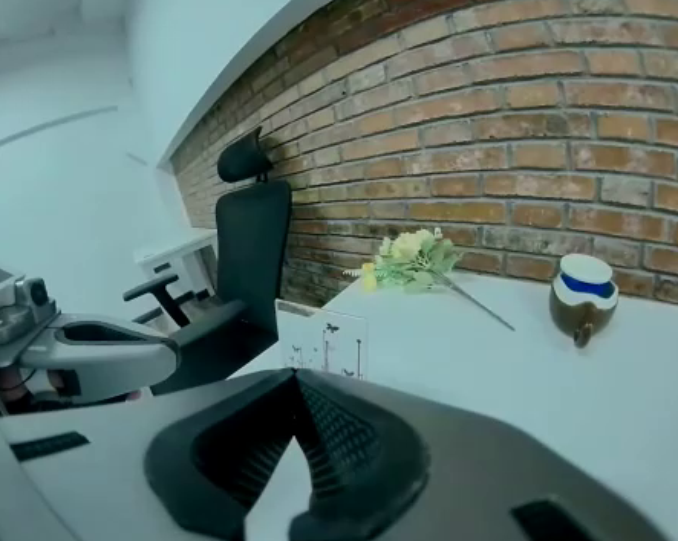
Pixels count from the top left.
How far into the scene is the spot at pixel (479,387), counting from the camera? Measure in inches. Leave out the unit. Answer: 9.1
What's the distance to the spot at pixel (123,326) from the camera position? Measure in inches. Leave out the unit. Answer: 5.2
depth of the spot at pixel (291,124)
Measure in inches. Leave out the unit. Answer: 27.2
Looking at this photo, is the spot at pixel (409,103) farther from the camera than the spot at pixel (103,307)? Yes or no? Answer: No.
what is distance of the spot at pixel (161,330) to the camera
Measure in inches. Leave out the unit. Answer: 65.5
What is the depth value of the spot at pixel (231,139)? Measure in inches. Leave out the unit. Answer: 36.7
